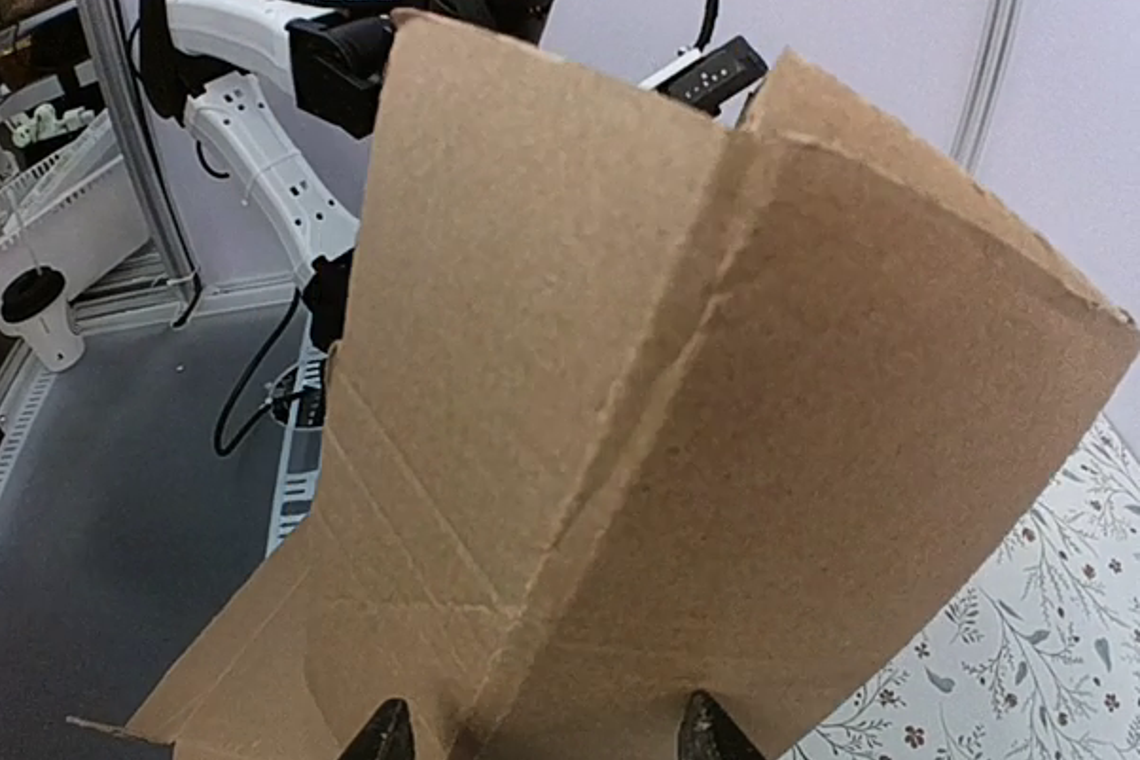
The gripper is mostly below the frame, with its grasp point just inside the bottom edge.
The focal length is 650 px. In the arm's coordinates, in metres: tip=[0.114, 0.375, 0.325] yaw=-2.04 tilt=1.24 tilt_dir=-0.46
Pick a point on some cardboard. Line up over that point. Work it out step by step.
Cardboard: at (695, 397)
Spot straight below the gripper: (544, 725)
Offset right in the image ≈ 0.016 m
Offset up in the image ≈ 0.012 m
Image right, in the arm's axes = (cos(yaw), sin(yaw)) = (cos(-2.04), sin(-2.04)) = (-0.452, -0.892)
Image up, in the arm's axes = (-sin(yaw), cos(yaw)) = (0.892, -0.452)
Move = offset right · image right + offset up · image up = 0.016 · (-0.452, -0.892) + 0.012 · (0.892, -0.452) = (0.003, -0.020) m
Goal = tip + move = (0.114, 0.375) + (0.003, -0.020) = (0.117, 0.355) m
Length of the move = √(0.003² + (-0.020)²) = 0.02022 m
Lined up before moving (within 0.02 m)? 0.02022 ≥ 0.02, so no
